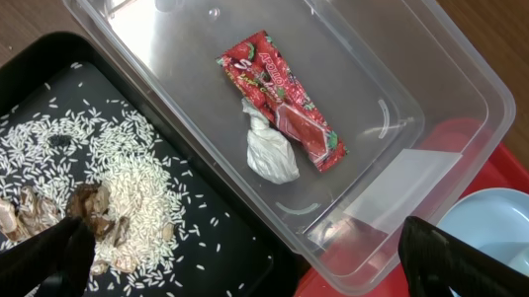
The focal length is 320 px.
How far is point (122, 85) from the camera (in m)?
0.271
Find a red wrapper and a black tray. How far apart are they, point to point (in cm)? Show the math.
Red wrapper: pixel (253, 63), depth ≈ 28.0 cm
Black tray: pixel (253, 261), depth ≈ 27.7 cm
Gap across the image ≈ 17.2 cm
Depth gap = 28.0 - 27.7 = 0.3 cm
Distance = √(gap across the image² + depth gap²) = √(17.2² + 0.3²) = 17.2 cm
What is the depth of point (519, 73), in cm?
35.8
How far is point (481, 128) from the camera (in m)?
0.228
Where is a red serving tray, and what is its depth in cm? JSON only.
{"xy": [504, 173], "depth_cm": 32.7}
